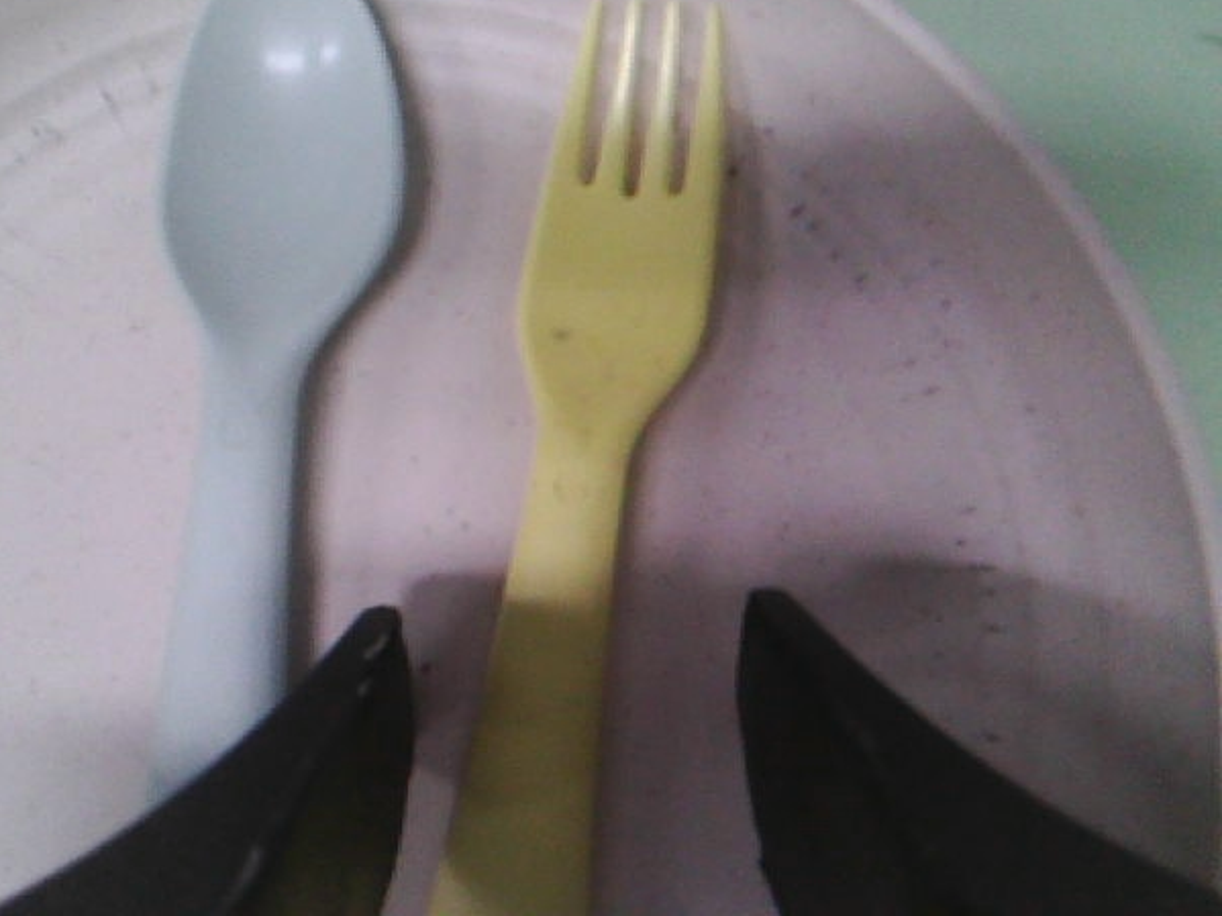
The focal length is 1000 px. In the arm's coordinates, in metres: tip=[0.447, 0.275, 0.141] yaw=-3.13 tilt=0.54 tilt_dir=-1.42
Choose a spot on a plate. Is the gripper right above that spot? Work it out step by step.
Plate: at (925, 431)
Where the gripper would land: (593, 672)
Error right in the image ~ 0.045 m
Error up in the image ~ 0.030 m
Image right, in the arm's axes = (cos(yaw), sin(yaw)) = (cos(-3.13), sin(-3.13)) = (-1.000, -0.012)
Image up, in the arm's axes = (-sin(yaw), cos(yaw)) = (0.012, -1.000)
Move = error right * image right + error up * image up = 0.045 * (-1.000, -0.012) + 0.030 * (0.012, -1.000) = (-0.045, -0.031) m
Goal = tip + move = (0.447, 0.275) + (-0.045, -0.031) = (0.402, 0.244) m
Length of the move = sqrt((-0.045)**2 + (-0.031)**2) = 0.055 m
Lined up (within 0.02 m)? 0.055 >= 0.02, so no
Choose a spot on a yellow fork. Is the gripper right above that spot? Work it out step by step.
Yellow fork: at (621, 251)
Where the gripper would land: (593, 672)
Error right in the image ~ 0.006 m
Error up in the image ~ 0.055 m
Image right, in the arm's axes = (cos(yaw), sin(yaw)) = (cos(-3.13), sin(-3.13)) = (-1.000, -0.012)
Image up, in the arm's axes = (-sin(yaw), cos(yaw)) = (0.012, -1.000)
Move = error right * image right + error up * image up = 0.006 * (-1.000, -0.012) + 0.055 * (0.012, -1.000) = (-0.005, -0.055) m
Goal = tip + move = (0.447, 0.275) + (-0.005, -0.055) = (0.442, 0.220) m
Length of the move = sqrt((-0.005)**2 + (-0.055)**2) = 0.055 m
Lined up (within 0.02 m)? 0.055 >= 0.02, so no
